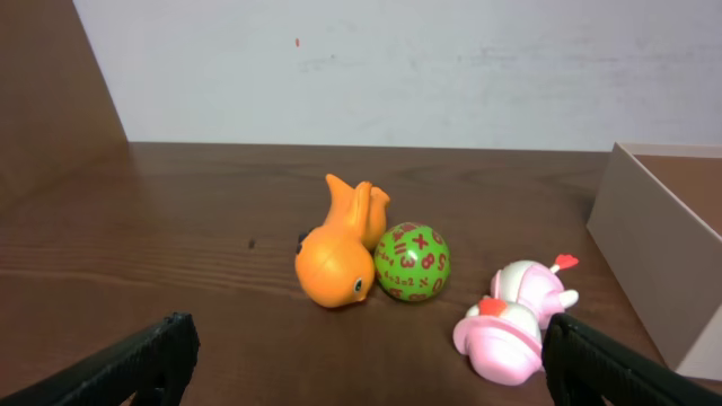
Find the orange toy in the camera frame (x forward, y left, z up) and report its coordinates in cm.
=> [29.5, 2.4, -4.6]
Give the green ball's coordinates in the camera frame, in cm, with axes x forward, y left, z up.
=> [29.4, -3.9, -4.8]
